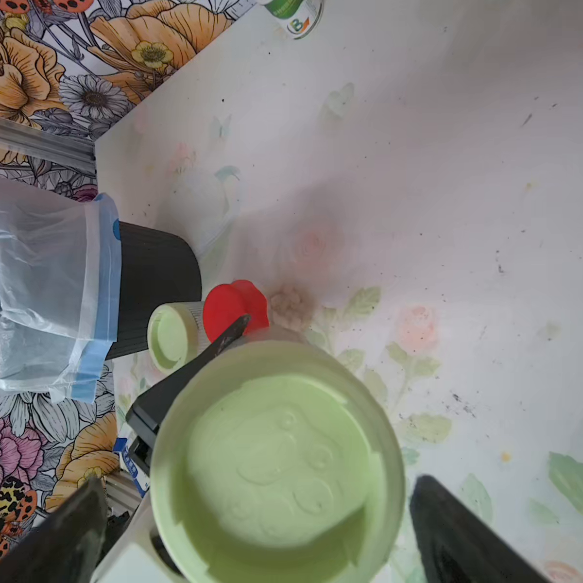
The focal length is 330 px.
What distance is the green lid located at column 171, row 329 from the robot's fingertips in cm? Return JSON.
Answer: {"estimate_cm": 30.8}
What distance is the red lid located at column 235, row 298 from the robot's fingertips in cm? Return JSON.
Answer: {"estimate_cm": 23.5}
